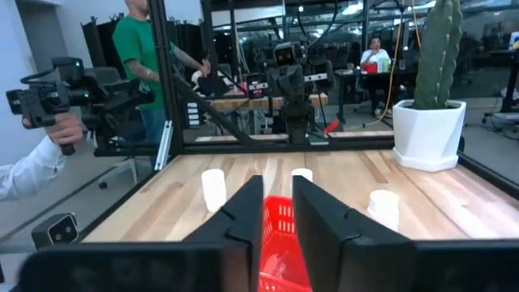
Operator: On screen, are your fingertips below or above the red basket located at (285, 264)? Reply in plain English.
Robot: In the camera image, the fingertips are above the red basket located at (285, 264).
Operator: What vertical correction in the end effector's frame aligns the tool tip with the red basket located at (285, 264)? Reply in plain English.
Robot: Go 8.4 inches down.
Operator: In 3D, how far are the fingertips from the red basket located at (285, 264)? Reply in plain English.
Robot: Distance is 10.9 inches.
